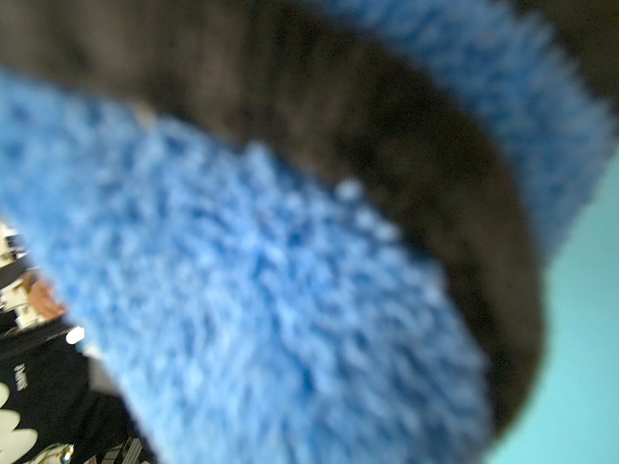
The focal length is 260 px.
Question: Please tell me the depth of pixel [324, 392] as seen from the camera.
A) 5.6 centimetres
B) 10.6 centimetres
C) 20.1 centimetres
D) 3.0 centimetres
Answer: A

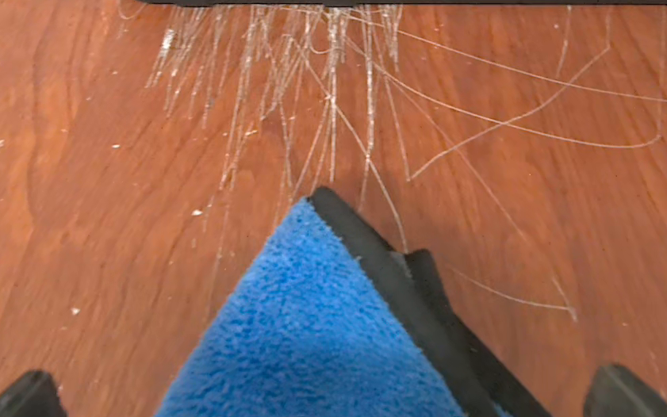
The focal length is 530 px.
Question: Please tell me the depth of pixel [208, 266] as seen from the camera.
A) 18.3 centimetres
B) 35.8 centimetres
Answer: A

